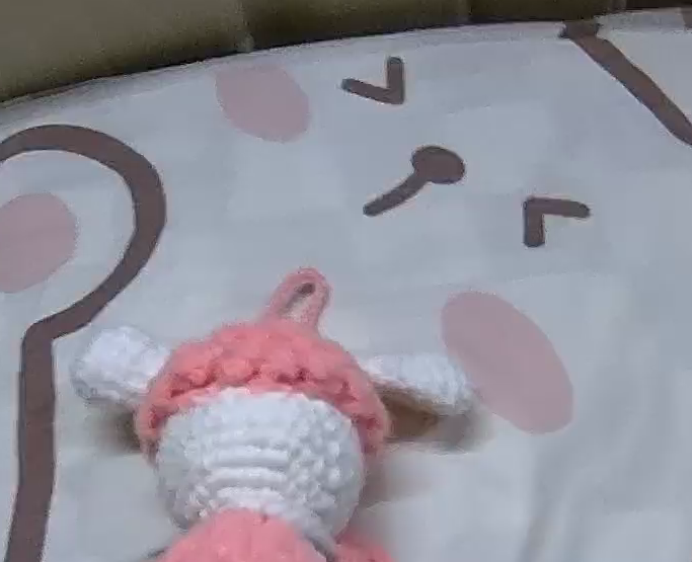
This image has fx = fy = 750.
(1) The point at (681, 376) is how far from the camera?
Options: 30.0 cm | 20.6 cm | 14.2 cm
Solution: 20.6 cm
(2) how far away is the point at (26, 561) from the point at (530, 414)
Options: 14.9 cm | 25.6 cm
Solution: 14.9 cm
(3) how far away is the point at (26, 561) from the camera in this shot
Options: 11.7 cm | 7.2 cm | 18.9 cm | 4.5 cm
Solution: 18.9 cm
(4) From the point at (425, 209), how far is the point at (681, 376)?
Options: 20.0 cm | 80.3 cm | 10.0 cm | 40.1 cm
Solution: 10.0 cm
(5) Can you tell me which is farther away, the point at (125, 310) or the point at (82, 43)?
Options: the point at (82, 43) | the point at (125, 310)
Solution: the point at (82, 43)
(6) I want to know how far the point at (125, 310) is from the point at (82, 43).
Options: 59.4 cm | 28.6 cm | 123.2 cm | 13.8 cm
Solution: 13.8 cm
(7) Report the depth value at the point at (425, 209).
Options: 25.4 cm | 12.7 cm | 9.0 cm | 18.0 cm
Solution: 25.4 cm
(8) What is the distance between the camera and the point at (680, 483)?
Options: 4.4 cm | 9.0 cm | 18.6 cm
Solution: 18.6 cm
